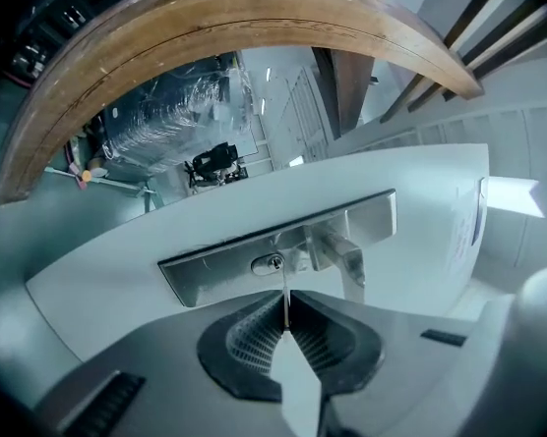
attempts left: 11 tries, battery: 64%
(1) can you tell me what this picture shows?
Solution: a gripper reaches toward a metal plate with a lever and a lock on a pale door, with a cluttered room and a curved wooden piece behind it.
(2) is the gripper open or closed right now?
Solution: it looks closed, with its tips pinched together around something slim.
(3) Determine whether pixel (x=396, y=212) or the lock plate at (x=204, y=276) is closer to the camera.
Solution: the lock plate at (x=204, y=276)
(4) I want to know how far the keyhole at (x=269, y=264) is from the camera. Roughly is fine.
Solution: 177 millimetres
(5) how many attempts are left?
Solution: there are 11 tries left.
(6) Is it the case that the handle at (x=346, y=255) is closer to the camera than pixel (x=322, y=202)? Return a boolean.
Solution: true
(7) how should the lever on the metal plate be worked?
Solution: push it down gently, don't yank it
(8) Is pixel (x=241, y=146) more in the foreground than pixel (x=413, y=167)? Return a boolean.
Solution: false
